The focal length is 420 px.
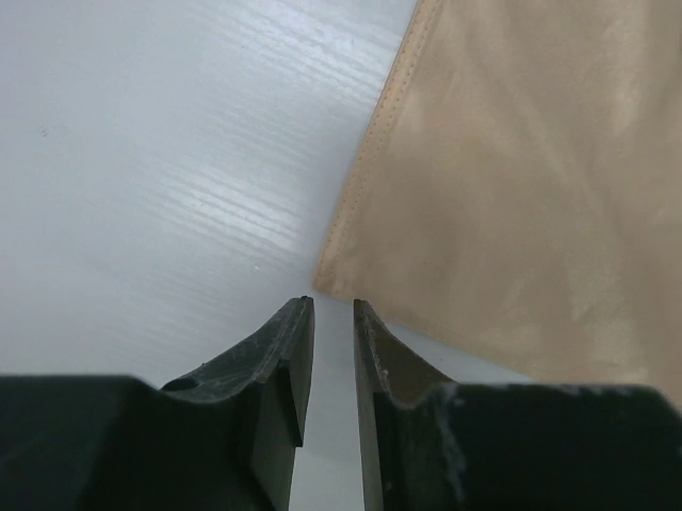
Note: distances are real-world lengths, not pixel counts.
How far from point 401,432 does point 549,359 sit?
0.155 meters

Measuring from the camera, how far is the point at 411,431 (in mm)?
38

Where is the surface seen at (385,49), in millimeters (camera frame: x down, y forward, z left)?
(-73, 145, -14)

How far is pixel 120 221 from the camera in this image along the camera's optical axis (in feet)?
0.545

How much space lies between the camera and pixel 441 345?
0.176 m

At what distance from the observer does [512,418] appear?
0.032 metres

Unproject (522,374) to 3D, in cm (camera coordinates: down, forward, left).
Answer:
(4.9, 17.8, -7.6)

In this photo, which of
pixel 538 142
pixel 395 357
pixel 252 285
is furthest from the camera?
pixel 252 285

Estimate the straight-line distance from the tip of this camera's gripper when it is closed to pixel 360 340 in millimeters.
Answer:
49

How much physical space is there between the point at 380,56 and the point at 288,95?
0.036 m

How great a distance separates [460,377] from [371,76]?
0.420 ft

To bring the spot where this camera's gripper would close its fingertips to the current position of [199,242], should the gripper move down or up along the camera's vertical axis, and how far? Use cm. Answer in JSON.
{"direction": "up", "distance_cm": 2.3}

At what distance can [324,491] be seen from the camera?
201 mm

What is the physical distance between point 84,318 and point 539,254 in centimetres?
19.2

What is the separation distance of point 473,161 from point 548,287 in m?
0.060

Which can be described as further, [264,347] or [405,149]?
[405,149]

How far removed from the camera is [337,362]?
18.1cm

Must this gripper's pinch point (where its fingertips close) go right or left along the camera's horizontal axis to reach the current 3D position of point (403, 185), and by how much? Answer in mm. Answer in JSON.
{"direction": "right", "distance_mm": 26}

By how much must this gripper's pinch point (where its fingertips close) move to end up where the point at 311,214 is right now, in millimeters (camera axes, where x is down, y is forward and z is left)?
(-34, 13, 9)

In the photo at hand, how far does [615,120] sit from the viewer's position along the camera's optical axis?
0.484 feet

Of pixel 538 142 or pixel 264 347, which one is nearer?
pixel 264 347

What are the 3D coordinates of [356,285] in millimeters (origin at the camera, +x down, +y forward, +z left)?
(11, 170, -4)

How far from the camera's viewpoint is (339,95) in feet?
0.491

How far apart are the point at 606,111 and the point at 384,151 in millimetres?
80

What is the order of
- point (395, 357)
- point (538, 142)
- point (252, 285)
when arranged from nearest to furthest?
1. point (395, 357)
2. point (538, 142)
3. point (252, 285)

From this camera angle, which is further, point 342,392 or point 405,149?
point 342,392

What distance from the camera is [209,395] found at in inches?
2.49
